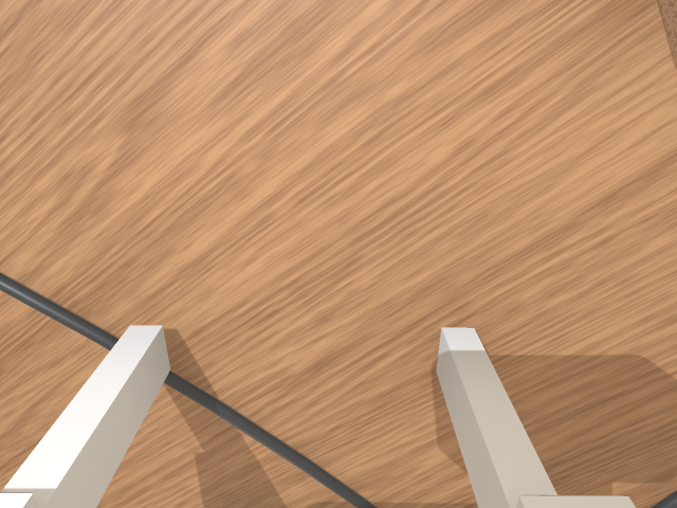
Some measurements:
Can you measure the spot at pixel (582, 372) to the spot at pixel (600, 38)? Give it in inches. approximately 4.0 in
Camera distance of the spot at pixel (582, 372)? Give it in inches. approximately 5.9 in
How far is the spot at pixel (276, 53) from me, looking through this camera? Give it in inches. approximately 4.4 in
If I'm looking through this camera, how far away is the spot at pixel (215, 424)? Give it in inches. approximately 6.4 in
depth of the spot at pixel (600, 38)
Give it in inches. approximately 4.3 in
